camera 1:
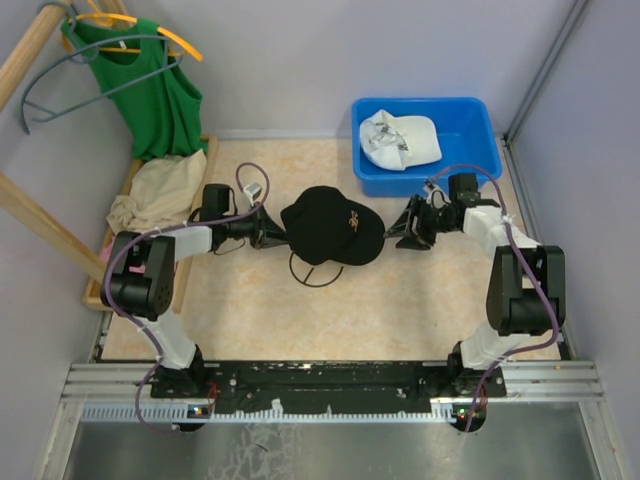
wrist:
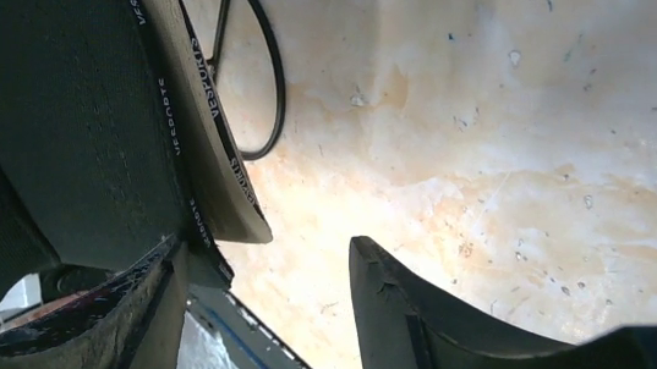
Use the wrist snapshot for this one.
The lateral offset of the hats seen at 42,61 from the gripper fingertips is 7 centimetres to the left.
